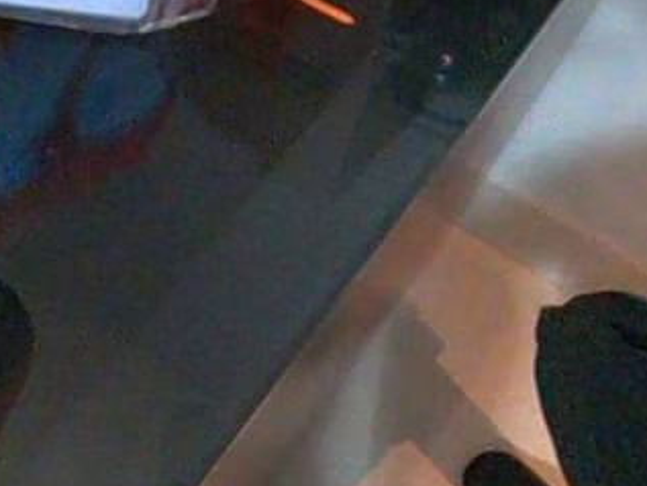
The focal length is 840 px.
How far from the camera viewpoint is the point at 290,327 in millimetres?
203

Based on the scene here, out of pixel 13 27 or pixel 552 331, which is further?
pixel 13 27

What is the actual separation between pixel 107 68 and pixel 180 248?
0.056 meters

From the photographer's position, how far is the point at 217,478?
19.7 cm

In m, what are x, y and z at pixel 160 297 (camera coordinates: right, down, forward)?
(-0.040, 0.013, 0.200)

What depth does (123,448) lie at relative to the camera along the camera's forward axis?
0.184 metres

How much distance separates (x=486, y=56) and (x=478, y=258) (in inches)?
23.40

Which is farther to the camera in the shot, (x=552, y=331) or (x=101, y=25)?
(x=101, y=25)

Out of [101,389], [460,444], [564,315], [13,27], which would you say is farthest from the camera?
[460,444]

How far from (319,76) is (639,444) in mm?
165

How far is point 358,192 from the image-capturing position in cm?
22.2

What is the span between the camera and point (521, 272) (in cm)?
82.8

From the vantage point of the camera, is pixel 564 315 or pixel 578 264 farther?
pixel 578 264

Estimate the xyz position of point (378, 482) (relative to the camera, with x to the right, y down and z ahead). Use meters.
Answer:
(0.047, 0.209, 0.733)

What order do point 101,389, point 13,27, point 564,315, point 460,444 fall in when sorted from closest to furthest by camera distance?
point 564,315
point 101,389
point 13,27
point 460,444

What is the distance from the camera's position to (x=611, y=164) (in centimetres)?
75.9

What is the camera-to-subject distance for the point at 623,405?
0.088 meters

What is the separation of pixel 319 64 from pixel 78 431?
0.387 feet

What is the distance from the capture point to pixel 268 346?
0.200 meters

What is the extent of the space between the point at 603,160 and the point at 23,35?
624 millimetres

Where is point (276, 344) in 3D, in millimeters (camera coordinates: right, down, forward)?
(-11, 24, 201)

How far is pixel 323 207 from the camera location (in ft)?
0.716

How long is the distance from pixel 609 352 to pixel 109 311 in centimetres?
13.3
